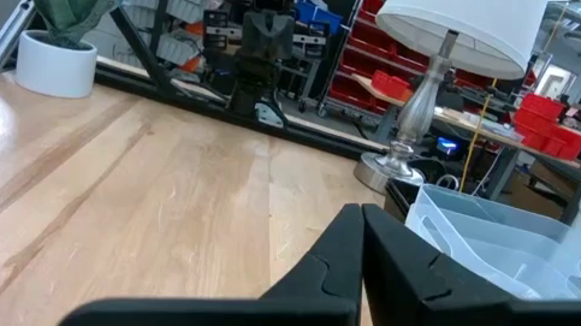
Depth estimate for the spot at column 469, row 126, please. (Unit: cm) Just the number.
252.9
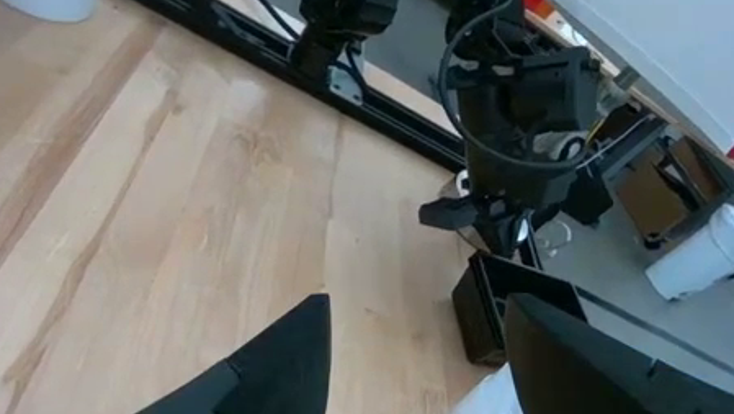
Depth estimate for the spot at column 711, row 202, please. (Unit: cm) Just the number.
327.1
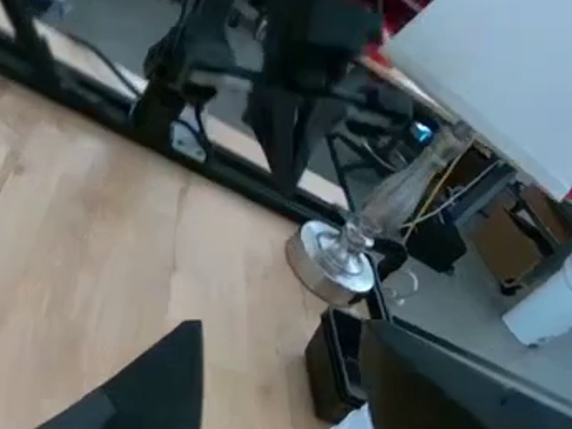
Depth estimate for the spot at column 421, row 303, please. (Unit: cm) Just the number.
280.6
